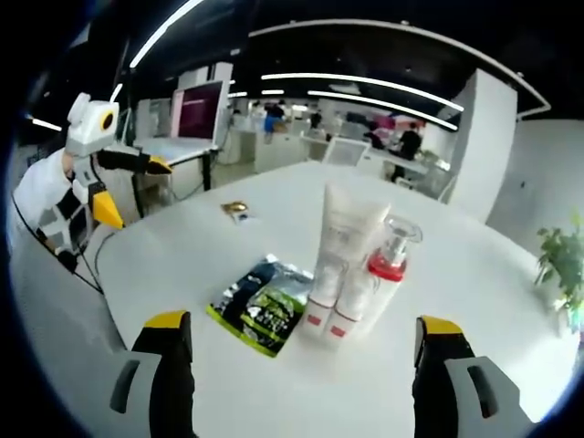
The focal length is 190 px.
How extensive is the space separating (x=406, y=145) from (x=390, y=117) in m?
0.674

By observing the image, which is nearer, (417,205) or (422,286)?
(422,286)

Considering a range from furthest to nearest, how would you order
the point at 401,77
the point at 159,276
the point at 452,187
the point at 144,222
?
the point at 401,77 → the point at 452,187 → the point at 144,222 → the point at 159,276

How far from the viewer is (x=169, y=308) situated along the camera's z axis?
21.0 centimetres

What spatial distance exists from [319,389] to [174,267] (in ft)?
0.960

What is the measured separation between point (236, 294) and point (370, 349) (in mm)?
203

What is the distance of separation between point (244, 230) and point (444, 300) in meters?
0.446

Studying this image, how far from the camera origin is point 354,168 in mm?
1918

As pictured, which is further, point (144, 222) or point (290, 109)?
point (290, 109)

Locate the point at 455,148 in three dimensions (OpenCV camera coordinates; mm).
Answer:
(2369, -1243, 2145)

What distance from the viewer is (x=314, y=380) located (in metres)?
0.169

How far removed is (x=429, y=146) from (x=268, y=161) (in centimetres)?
324.4

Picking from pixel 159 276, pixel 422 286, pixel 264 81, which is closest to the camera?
pixel 159 276

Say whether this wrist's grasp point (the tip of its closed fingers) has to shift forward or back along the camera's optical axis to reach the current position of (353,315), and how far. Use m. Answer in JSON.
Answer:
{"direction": "forward", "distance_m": 0.034}

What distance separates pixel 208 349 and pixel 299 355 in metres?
0.112

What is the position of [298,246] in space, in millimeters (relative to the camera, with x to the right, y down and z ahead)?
(-11, 38, 386)

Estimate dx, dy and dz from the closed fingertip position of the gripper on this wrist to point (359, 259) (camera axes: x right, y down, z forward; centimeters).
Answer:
(4.0, -2.5, 4.8)

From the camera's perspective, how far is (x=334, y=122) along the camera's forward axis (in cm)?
349.7

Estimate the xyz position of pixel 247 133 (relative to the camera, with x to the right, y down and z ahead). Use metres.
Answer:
(-1.009, -1.683, 3.070)

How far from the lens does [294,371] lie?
0.579 ft

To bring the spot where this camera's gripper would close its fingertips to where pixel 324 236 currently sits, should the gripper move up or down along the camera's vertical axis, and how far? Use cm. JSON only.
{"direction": "up", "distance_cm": 4.7}

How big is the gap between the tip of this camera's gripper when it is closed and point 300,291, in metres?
0.161

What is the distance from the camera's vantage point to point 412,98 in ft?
9.243

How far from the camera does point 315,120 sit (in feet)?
11.797

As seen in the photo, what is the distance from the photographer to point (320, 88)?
3.262 meters

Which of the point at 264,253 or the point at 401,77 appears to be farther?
the point at 401,77

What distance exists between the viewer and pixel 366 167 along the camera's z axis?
2167 mm
